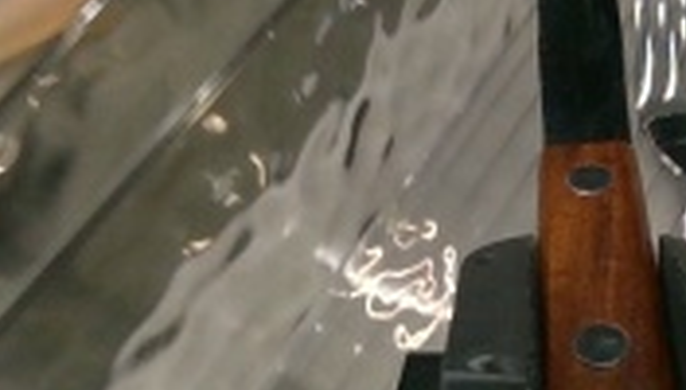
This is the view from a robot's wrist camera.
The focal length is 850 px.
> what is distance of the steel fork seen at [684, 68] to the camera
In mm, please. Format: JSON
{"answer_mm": 219}
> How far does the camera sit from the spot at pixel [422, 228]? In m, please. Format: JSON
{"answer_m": 0.219}
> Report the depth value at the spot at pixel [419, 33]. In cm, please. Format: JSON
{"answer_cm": 21.7}
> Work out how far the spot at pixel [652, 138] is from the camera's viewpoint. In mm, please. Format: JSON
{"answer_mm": 210}
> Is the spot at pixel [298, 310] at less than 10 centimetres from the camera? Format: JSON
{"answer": false}
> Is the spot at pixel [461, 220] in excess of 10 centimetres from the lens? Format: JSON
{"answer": true}
